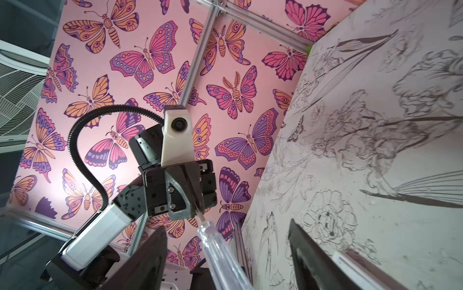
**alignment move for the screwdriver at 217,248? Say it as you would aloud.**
one centimetre to the left; two centimetres down

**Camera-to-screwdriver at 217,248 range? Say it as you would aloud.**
eleven centimetres

